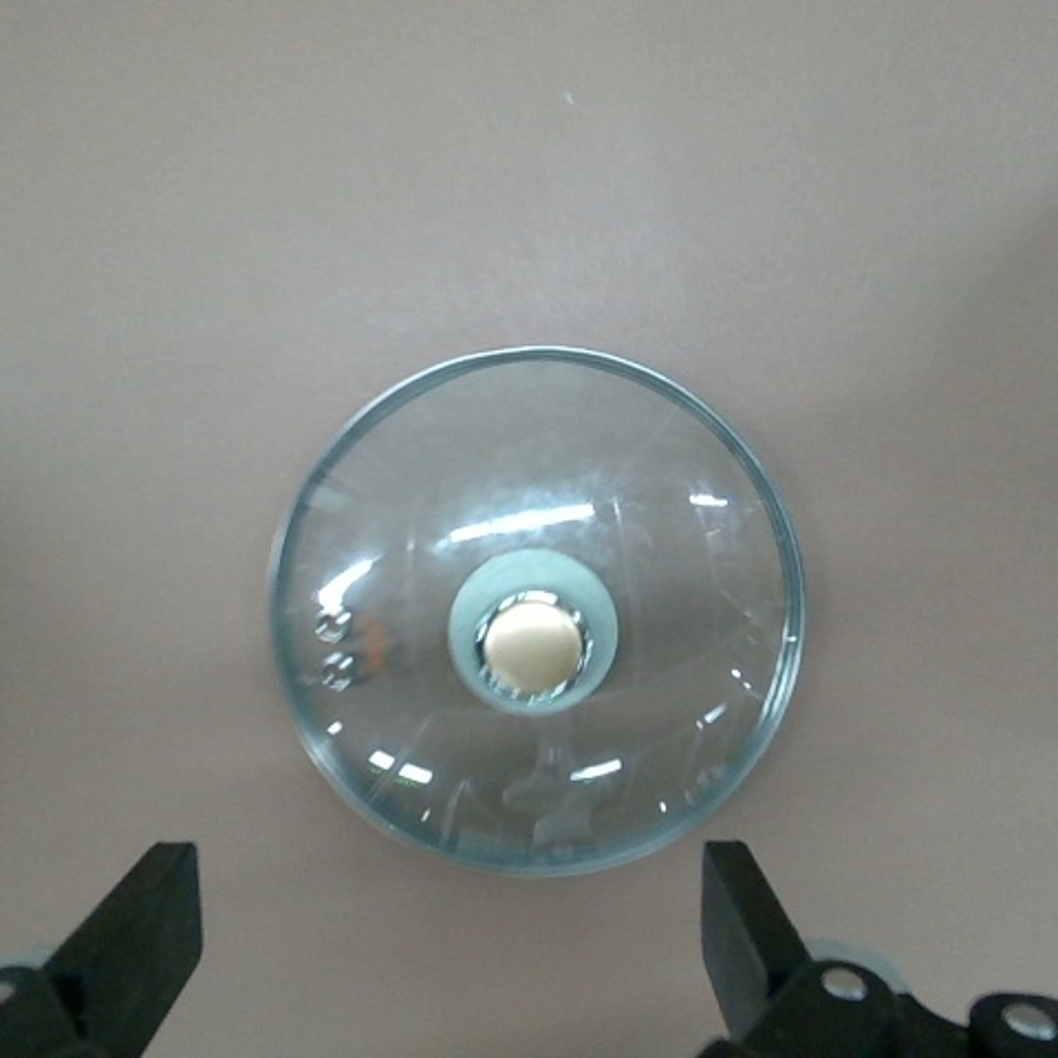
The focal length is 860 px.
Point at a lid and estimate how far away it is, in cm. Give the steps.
Pixel: (536, 605)
Edge pixels: (272, 611), (801, 611)
Size in the image = 801 - 272 = 529 px
True size ≈ 23.9 cm
Depth = focal length · true size / size in the image = 860 · 23.9 / 529 = 38.9 cm
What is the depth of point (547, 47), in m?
0.365
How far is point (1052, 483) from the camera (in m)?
0.378
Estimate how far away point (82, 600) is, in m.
0.392
